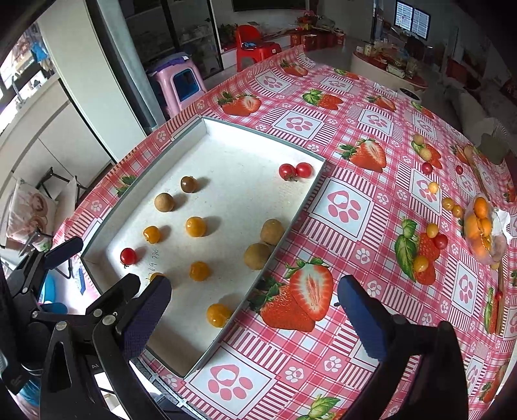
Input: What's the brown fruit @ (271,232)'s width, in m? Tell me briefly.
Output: In reality, the brown fruit @ (271,232) is 0.022 m wide.
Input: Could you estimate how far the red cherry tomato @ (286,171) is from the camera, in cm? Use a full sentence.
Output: The red cherry tomato @ (286,171) appears at a camera distance of 24.2 cm.
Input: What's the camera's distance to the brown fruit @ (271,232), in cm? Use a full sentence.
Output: From the lens, the brown fruit @ (271,232) is about 20.2 cm away.
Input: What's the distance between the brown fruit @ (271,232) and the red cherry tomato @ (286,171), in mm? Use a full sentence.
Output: Measured point to point, the brown fruit @ (271,232) and the red cherry tomato @ (286,171) are 87 mm apart.
